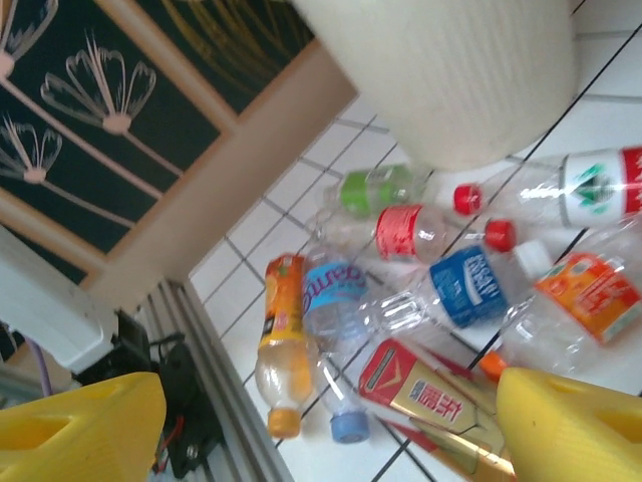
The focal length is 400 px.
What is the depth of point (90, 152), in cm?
64.1
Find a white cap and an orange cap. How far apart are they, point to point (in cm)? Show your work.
White cap: pixel (532, 253), depth ≈ 31.1 cm
Orange cap: pixel (284, 421), depth ≈ 36.2 cm
Offset in the image plane ≈ 25.3 cm
Depth offset = 36.2 - 31.1 = 5.1 cm
Straight-line distance = √(offset in the image plane² + depth offset²) = √(25.3² + 5.1²) = 25.8 cm
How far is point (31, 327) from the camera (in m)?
0.365
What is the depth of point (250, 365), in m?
0.490
